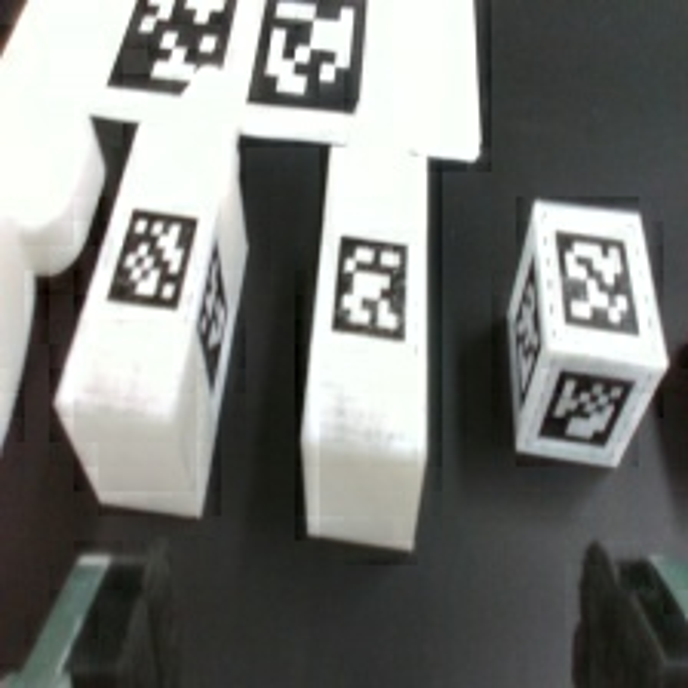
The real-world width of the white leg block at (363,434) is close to 3.0 cm.
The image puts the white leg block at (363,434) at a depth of 11.7 cm.
